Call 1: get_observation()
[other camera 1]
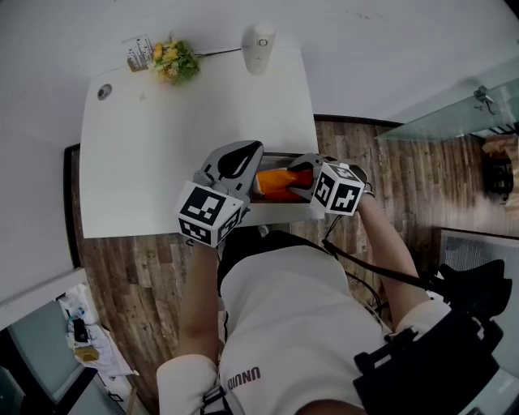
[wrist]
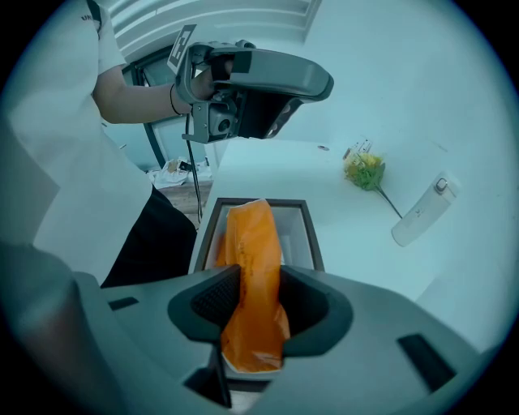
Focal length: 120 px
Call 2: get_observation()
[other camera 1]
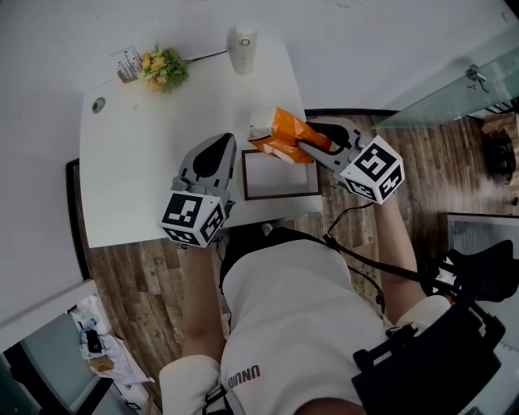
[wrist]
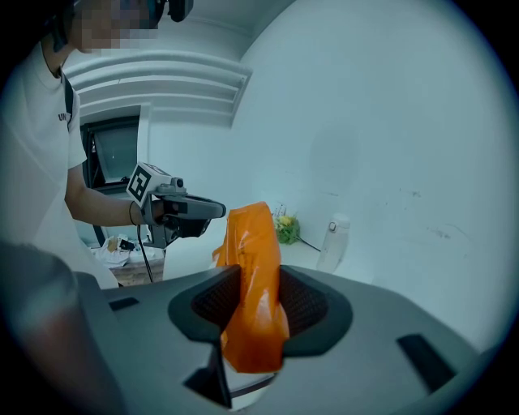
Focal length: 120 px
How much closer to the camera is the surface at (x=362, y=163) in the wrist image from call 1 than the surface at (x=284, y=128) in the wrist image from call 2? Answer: 239mm
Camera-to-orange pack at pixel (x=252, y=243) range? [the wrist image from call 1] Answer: 104mm
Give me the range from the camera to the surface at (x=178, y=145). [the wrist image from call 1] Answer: 1381mm
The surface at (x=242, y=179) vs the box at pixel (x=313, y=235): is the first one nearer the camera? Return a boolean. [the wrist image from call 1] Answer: False
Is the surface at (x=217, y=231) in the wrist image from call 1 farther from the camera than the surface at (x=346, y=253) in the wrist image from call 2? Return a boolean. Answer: False
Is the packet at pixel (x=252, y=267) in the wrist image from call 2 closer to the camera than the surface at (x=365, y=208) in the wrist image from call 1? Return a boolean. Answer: True
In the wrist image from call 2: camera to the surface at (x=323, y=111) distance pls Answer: 378mm
